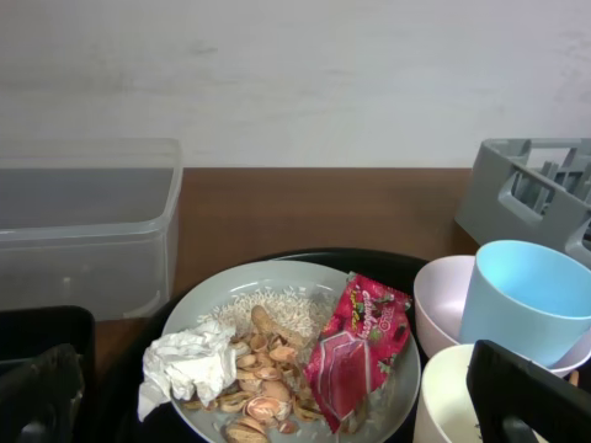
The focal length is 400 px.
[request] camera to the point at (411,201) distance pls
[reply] I'd say 55.0 cm.
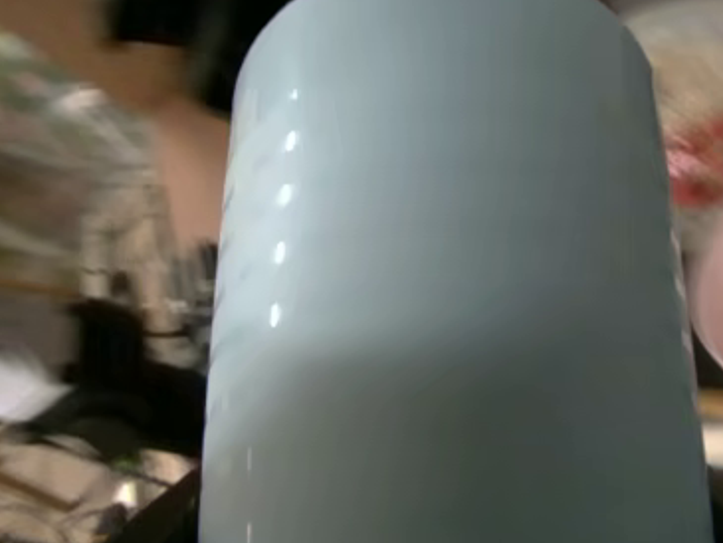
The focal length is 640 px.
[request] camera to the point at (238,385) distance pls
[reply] I'd say 7.7 cm.
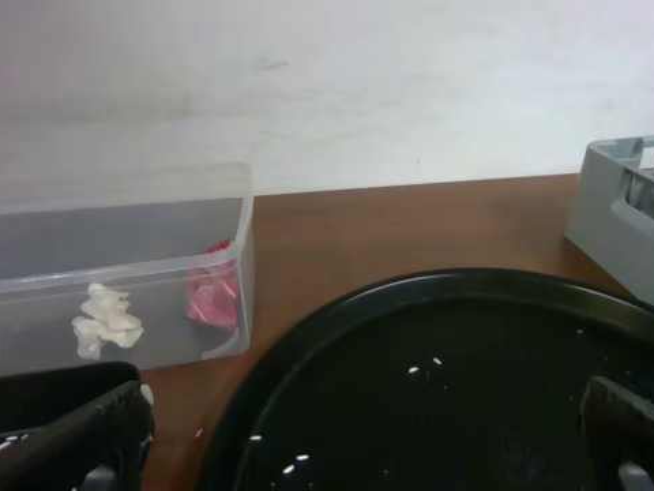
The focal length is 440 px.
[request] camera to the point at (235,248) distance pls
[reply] I'd say 30.5 cm.
